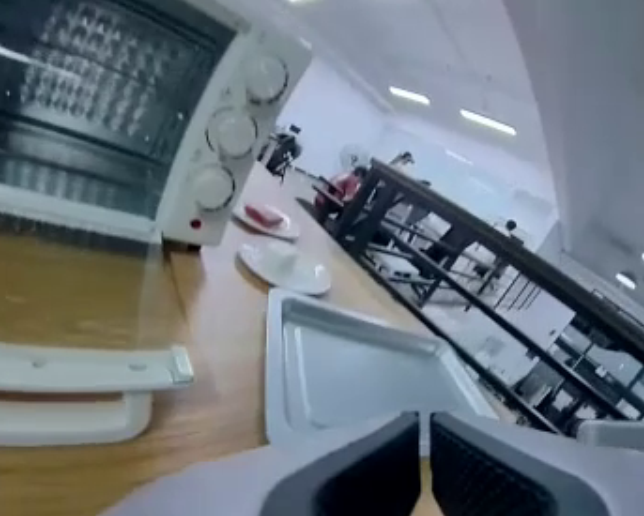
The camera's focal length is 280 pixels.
How far is the surface at (312, 316) to the empty grey baking tray at pixel (342, 366)?
[A] 4.8 cm
[B] 8.1 cm
[C] 23.1 cm
[D] 13.7 cm
[B]
Check: the empty grey baking tray at pixel (342, 366) nearer than 10 cm to camera?
[A] No
[B] Yes
[A]
For this image, determine the depth of the surface at (370, 231).
[A] 125.6 cm
[B] 76.4 cm
[A]
how far away is the surface at (273, 400) from the surface at (370, 231)
[A] 109.1 cm
[B] 54.4 cm
[C] 219.1 cm
[D] 439.7 cm
[A]
How far away from the viewer does the surface at (635, 334) sit?
[A] 67.3 cm
[B] 104.7 cm
[C] 43.3 cm
[C]
From where the camera sits, does the surface at (318, 325) lie nearer than the surface at (273, 400)?
[A] Yes
[B] No
[B]
